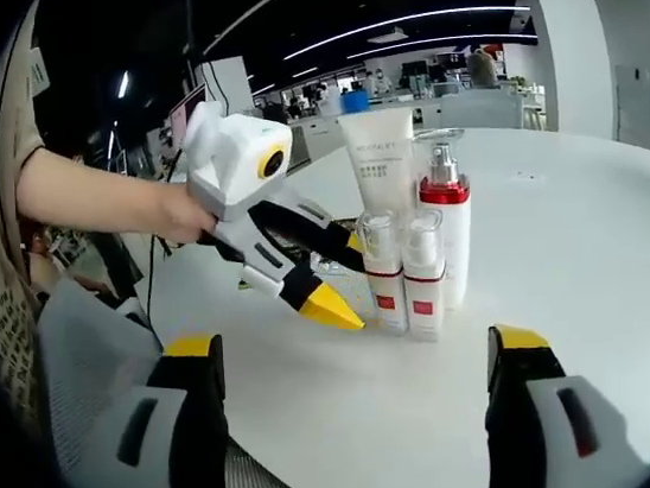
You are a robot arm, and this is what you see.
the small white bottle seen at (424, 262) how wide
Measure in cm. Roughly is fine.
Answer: approximately 3cm
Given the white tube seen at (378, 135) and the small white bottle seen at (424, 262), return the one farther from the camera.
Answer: the white tube
